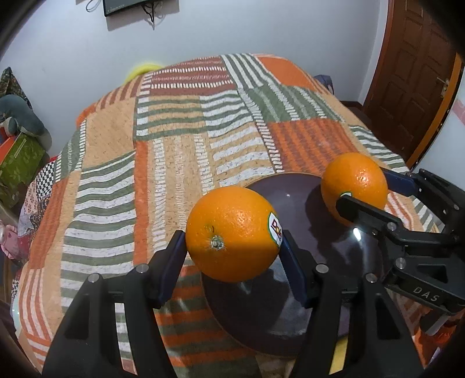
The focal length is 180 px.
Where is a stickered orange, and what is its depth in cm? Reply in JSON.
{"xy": [232, 234], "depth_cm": 9.0}
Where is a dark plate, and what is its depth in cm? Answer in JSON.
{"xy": [290, 305], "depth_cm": 13.6}
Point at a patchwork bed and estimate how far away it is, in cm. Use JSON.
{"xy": [174, 145], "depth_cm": 25.9}
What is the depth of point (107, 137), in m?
0.25
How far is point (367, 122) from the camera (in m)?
1.45
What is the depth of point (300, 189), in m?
0.19
